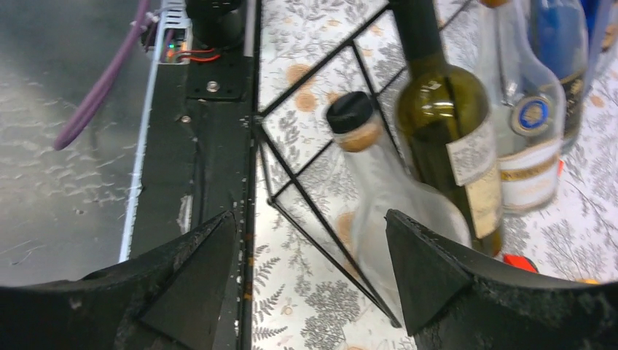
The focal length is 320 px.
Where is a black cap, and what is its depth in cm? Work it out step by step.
Position in the image: (350, 109)
Endpoints: (328, 123), (371, 101)
Apparent size = sqrt((371 - 328)^2 + (123 - 101)^2) = 48 px
Real size: about 2.7 cm
Distance from the camera = focal length * real size / apparent size = 320 * 2.7 / 48 = 18.0 cm
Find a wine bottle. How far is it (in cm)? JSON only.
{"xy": [444, 127], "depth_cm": 23.0}
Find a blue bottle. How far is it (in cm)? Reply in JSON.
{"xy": [559, 33], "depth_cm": 30.4}
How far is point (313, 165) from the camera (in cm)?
39.3
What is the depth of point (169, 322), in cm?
8.2
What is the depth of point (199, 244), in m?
0.103
